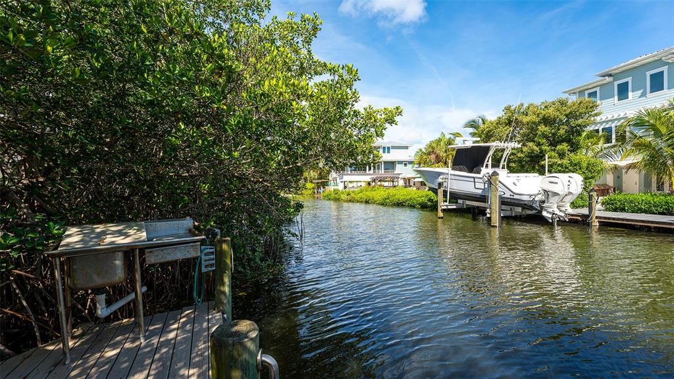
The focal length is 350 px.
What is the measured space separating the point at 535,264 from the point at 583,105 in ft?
61.0

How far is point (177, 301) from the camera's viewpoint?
23.6 ft

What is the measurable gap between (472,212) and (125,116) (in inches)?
854

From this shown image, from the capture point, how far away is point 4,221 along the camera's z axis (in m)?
4.11

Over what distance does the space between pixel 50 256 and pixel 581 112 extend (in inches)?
1119

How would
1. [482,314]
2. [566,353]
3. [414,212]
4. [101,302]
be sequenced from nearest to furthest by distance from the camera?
[101,302] < [566,353] < [482,314] < [414,212]

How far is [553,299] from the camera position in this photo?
7621 mm

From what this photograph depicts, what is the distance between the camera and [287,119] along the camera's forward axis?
18.6 ft

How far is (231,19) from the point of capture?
8.63 metres

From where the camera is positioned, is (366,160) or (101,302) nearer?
(101,302)

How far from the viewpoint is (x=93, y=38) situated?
13.0ft

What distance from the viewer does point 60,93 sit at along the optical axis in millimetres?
4641

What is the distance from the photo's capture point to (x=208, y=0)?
7641 mm

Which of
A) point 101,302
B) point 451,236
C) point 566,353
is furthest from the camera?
point 451,236

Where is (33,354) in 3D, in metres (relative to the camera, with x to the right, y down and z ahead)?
(-3.55, 1.93, 4.05)

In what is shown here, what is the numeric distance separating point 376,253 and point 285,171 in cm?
678

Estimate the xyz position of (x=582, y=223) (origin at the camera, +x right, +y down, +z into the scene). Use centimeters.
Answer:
(1260, 174, 1775)

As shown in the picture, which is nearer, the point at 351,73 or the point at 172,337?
the point at 172,337

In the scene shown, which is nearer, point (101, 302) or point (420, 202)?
point (101, 302)

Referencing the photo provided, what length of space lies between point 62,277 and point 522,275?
33.8 ft

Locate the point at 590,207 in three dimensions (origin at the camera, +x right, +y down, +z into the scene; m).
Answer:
(12.02, 0.86, 16.41)

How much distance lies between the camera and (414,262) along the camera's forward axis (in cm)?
1135

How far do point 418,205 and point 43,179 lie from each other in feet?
91.4
